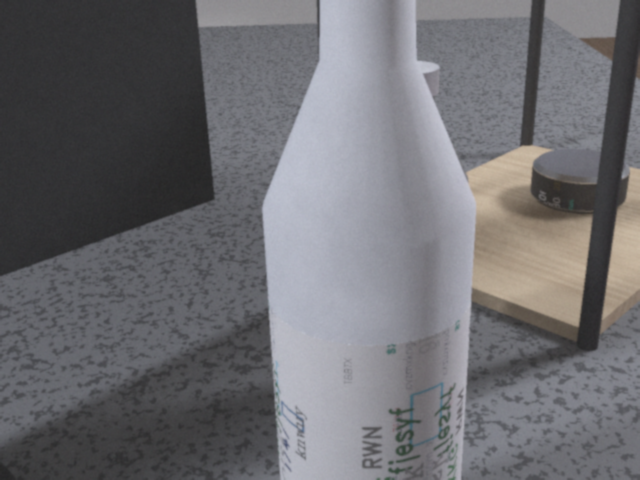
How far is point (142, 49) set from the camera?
1.515 feet

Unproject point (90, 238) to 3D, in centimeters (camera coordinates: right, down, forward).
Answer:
(-13.8, -0.1, 47.3)

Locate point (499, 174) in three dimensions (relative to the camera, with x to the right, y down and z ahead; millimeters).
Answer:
(181, -66, 792)

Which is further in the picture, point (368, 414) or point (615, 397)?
point (615, 397)

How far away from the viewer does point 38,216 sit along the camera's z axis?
1.461 ft

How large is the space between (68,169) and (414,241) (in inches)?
10.60

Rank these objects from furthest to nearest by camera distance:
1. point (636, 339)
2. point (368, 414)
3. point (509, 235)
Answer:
point (509, 235)
point (636, 339)
point (368, 414)

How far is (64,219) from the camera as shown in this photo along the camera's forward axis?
1.501ft

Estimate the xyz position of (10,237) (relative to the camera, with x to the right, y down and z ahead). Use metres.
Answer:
(-0.172, -0.001, 0.437)

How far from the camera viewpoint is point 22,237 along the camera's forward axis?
44.2 centimetres

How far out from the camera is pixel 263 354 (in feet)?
1.738

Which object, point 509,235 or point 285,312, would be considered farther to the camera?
point 509,235

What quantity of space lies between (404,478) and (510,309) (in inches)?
11.66

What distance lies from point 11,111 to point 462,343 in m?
0.274

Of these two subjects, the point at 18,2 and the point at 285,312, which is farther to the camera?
the point at 18,2

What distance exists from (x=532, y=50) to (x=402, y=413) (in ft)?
2.093

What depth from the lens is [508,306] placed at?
1.848ft

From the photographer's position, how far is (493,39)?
1.463 m

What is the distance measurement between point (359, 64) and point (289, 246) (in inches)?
2.48

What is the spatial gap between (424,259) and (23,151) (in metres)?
0.268

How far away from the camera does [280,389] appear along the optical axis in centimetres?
29.6

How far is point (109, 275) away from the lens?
642 millimetres

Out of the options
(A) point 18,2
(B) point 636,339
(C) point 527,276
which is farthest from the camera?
(C) point 527,276
